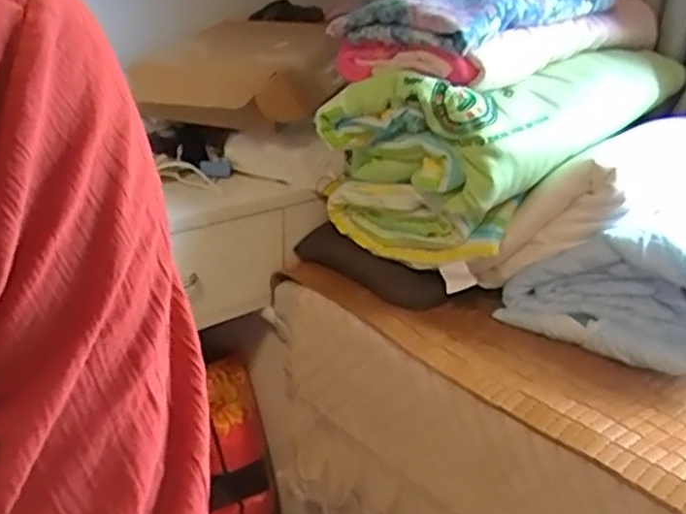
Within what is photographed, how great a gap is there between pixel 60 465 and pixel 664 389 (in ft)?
2.544

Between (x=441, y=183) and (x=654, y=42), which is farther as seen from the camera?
(x=654, y=42)

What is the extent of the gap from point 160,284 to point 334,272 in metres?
0.871

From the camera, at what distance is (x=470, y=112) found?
0.894 metres

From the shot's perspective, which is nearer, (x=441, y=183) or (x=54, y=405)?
(x=54, y=405)

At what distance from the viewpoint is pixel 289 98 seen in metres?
1.187

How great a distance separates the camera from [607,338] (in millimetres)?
929

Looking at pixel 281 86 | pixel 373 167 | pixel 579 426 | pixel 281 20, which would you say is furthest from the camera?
pixel 281 20

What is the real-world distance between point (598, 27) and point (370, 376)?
0.674 m

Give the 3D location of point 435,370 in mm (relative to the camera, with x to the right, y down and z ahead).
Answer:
(114, 141, 880)

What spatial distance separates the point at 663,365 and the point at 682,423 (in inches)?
4.41

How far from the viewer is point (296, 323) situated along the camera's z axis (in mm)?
1100

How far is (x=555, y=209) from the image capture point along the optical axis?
3.026 feet

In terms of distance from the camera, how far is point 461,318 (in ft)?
3.232

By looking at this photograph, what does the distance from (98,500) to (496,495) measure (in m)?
0.685

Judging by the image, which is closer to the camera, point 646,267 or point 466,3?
point 646,267

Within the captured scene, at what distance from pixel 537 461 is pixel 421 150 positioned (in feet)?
1.387

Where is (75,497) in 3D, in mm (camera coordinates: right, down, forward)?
(-89, 80, 241)

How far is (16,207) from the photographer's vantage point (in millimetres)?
200

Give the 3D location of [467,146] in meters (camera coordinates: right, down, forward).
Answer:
(0.155, -0.137, 0.878)

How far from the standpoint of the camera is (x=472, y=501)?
879 mm

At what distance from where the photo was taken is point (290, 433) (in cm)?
115.3

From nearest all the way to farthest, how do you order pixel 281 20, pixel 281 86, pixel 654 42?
1. pixel 281 86
2. pixel 654 42
3. pixel 281 20
